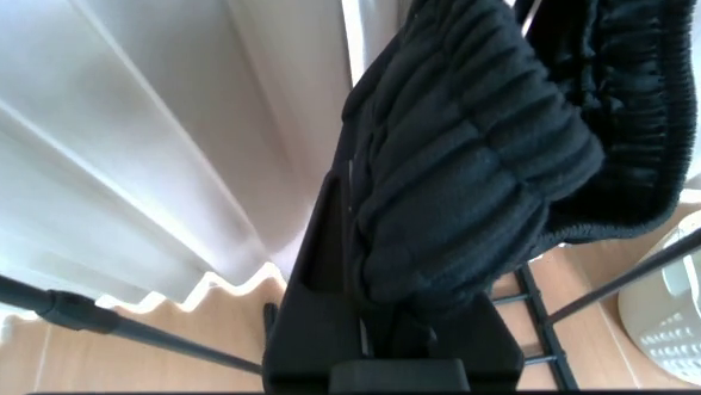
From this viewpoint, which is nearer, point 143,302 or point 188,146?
point 188,146

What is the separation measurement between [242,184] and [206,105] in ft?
0.675

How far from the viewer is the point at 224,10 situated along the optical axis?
0.432 meters

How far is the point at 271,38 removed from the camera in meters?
0.475

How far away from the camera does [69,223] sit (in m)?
0.711

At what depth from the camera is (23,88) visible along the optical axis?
45.6cm

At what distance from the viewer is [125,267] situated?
93.7 cm

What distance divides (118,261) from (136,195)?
0.997 ft

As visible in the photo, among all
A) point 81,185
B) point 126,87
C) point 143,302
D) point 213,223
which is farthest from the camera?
point 143,302

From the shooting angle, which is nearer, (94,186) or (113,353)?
(94,186)

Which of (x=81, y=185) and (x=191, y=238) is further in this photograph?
(x=191, y=238)

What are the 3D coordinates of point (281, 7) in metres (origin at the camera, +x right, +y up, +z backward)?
(-0.079, 0.219, -0.443)

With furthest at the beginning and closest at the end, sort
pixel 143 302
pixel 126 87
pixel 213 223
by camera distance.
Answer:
pixel 143 302
pixel 213 223
pixel 126 87

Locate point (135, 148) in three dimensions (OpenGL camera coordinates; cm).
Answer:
(-33.5, 7.6, -59.4)

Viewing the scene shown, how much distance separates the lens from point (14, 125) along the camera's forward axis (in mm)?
499

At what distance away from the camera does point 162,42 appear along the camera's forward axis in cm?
45.2

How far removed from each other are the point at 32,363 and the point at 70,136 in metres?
1.073

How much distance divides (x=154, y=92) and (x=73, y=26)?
11.7 cm

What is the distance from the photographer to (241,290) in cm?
123.2

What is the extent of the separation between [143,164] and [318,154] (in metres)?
0.292

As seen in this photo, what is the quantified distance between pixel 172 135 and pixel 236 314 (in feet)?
2.521

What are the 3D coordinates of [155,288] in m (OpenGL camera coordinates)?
(-0.548, -0.256, -1.077)

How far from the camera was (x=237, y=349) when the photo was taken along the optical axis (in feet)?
3.748
